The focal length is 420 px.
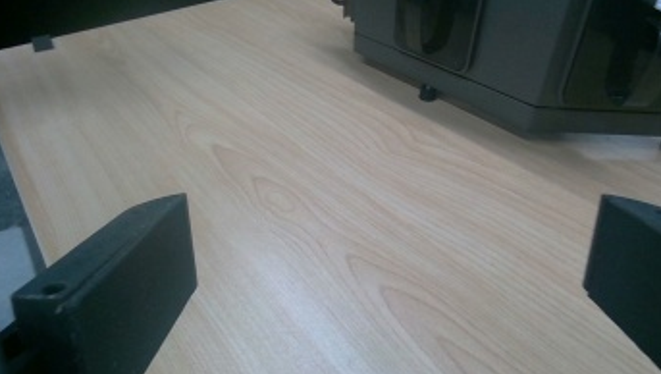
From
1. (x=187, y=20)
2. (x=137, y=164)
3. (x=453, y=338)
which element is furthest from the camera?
(x=187, y=20)

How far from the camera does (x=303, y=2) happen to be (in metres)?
0.72

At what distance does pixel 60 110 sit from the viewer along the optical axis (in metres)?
0.45

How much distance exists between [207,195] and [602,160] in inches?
13.26

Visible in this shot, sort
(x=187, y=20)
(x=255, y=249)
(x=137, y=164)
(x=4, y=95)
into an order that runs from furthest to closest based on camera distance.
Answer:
1. (x=187, y=20)
2. (x=4, y=95)
3. (x=137, y=164)
4. (x=255, y=249)

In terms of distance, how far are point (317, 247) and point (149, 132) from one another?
0.736 ft

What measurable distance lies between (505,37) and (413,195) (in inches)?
6.36

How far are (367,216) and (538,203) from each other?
5.22 inches

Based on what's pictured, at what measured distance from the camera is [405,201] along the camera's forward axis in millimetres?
320

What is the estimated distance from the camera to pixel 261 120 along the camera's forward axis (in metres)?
0.42

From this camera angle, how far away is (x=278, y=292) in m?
0.26

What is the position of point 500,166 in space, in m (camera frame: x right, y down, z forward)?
(0.144, -0.017, 0.348)

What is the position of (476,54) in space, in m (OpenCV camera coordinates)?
(0.136, -0.122, 0.379)

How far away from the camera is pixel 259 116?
42.5 centimetres

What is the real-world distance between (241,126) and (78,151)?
0.15 metres

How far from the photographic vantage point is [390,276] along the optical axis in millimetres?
265

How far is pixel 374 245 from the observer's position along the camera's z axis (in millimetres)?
286

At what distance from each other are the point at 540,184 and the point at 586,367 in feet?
0.51

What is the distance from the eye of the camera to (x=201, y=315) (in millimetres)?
251

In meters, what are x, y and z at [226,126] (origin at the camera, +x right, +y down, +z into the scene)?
(-0.101, -0.059, 0.413)

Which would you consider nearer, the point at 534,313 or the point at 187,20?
the point at 534,313

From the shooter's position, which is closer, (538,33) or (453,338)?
(453,338)

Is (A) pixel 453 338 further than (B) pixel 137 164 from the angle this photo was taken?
No
